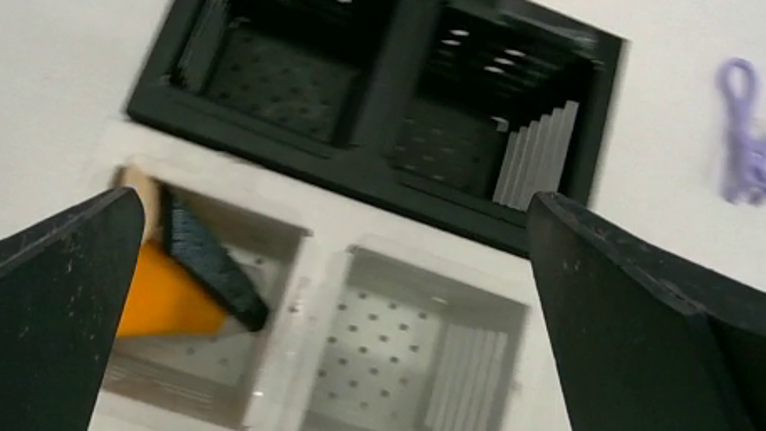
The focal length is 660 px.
If the gripper visits the orange tube and then comes home, is the outward part of the trip rightward as seen from the wrist camera?
Answer:
no
Would cropping away the left half of the photo leave the orange tube in it?
Answer:
no
